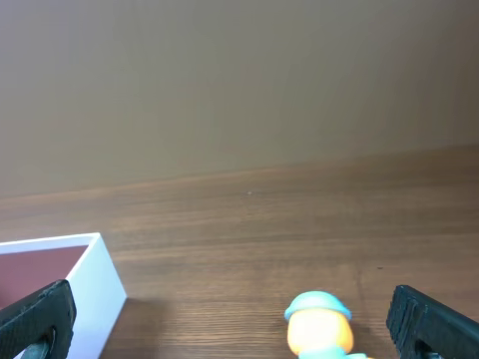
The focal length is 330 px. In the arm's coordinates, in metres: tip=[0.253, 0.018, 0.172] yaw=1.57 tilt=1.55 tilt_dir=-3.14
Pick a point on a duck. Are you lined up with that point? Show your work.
Duck: pixel (318, 324)
Going straight down, the gripper lands: below the image
Offset right in the image ≈ 0.040 m
Offset up in the image ≈ 0.109 m
Image right, in the arm's axes = (cos(yaw), sin(yaw)) = (cos(1.57), sin(1.57)) = (0.001, 1.000)
Image up, in the arm's axes = (-sin(yaw), cos(yaw)) = (-1.000, 0.001)
Move = offset right × image right + offset up × image up = 0.040 × (0.001, 1.000) + 0.109 × (-1.000, 0.001) = (-0.109, 0.040) m
Goal = tip + move = (0.253, 0.018) + (-0.109, 0.040) = (0.144, 0.058) m
Distance to move = √((-0.109)² + 0.040²) = 0.116 m
Lined up (within 0.02 m)? 0.116 ≥ 0.02, so no
